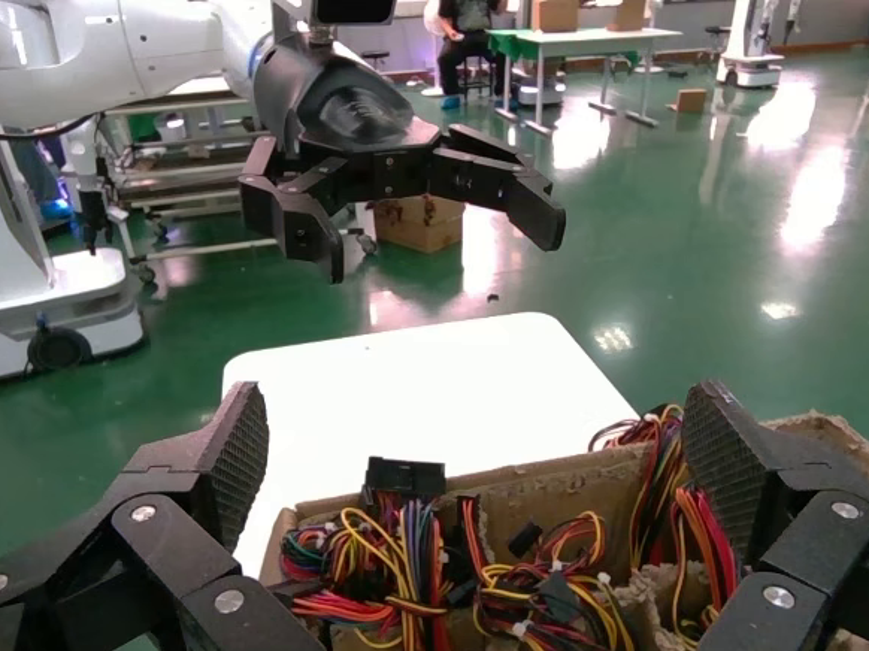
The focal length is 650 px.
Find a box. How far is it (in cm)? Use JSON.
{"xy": [418, 223], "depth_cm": 286.4}
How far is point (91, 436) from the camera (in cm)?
192.0
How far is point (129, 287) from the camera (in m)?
2.269
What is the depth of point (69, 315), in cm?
219.5
